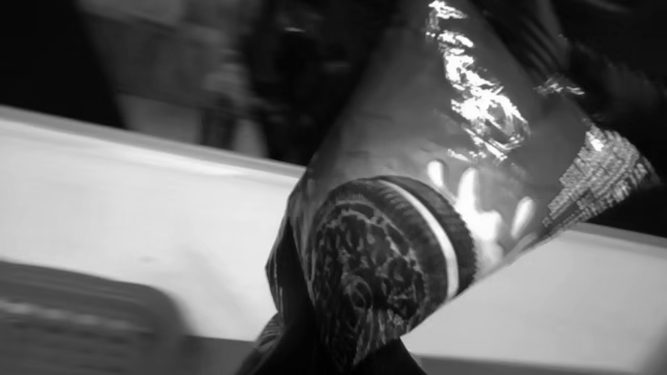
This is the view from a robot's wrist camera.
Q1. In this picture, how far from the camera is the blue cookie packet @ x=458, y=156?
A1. 9 cm

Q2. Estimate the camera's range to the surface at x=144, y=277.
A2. 60 cm

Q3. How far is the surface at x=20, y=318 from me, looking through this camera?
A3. 38 cm

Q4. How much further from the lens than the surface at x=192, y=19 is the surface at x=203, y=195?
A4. 8 cm

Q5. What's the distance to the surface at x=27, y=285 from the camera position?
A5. 37 cm

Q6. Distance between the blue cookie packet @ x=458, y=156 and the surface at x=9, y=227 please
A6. 72 cm

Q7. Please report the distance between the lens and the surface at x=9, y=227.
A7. 54 cm

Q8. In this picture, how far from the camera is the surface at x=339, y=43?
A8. 51 cm

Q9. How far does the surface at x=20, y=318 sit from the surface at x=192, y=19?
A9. 43 cm

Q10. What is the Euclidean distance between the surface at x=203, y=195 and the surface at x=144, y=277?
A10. 20 cm

